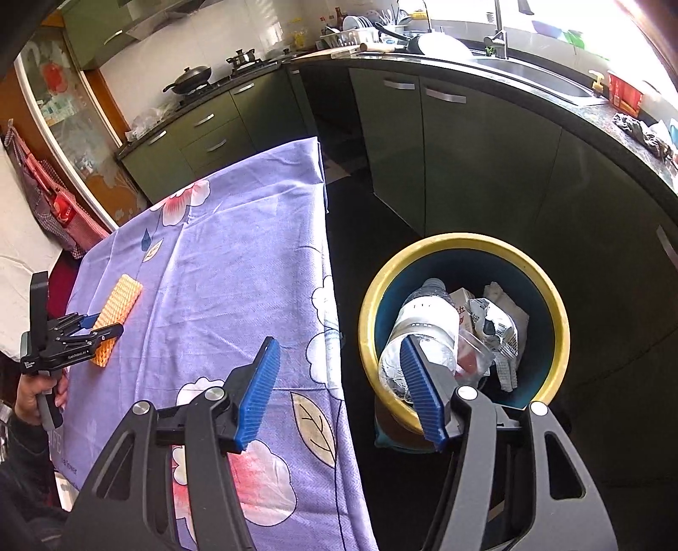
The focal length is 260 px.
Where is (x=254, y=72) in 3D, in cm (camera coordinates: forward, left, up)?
(122.5, 52.5, 132.8)

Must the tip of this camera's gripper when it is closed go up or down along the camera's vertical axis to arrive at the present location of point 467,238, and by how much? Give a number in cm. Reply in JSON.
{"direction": "up", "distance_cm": 8.5}

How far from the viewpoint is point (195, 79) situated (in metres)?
1.203

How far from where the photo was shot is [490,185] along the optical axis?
526mm

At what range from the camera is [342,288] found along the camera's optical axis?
1.050 metres

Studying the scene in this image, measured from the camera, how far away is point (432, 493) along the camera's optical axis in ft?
1.843

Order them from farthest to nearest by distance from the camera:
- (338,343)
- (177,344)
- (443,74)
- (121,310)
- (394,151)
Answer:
1. (394,151)
2. (443,74)
3. (121,310)
4. (177,344)
5. (338,343)

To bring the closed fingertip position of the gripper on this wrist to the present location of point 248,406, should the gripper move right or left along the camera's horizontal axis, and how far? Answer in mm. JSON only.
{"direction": "left", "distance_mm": 30}

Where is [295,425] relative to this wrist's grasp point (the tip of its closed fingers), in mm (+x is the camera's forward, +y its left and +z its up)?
(40, 31, -70)

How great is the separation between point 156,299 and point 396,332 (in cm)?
29.4

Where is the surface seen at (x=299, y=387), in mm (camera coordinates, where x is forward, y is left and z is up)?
(183, 28, -80)

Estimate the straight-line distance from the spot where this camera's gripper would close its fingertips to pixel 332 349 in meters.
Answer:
0.066

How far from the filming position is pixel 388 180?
3.435 ft

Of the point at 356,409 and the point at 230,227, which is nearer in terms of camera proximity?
the point at 230,227

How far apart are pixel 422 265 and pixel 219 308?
0.769ft

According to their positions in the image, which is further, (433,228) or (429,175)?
(433,228)

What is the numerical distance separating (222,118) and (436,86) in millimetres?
1457

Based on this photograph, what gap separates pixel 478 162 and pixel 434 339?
535 millimetres

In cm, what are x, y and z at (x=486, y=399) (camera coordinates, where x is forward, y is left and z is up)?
(6.9, -4.9, -3.9)

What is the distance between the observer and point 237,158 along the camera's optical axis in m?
1.614

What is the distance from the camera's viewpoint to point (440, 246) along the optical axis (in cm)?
29.0

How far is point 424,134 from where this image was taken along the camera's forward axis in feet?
2.123

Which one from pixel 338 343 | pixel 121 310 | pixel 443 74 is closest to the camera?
pixel 338 343

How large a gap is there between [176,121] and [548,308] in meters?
1.927

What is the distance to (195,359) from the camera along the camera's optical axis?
221 mm

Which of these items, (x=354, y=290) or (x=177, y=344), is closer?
(x=177, y=344)

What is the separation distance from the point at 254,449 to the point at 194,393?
8.1 centimetres
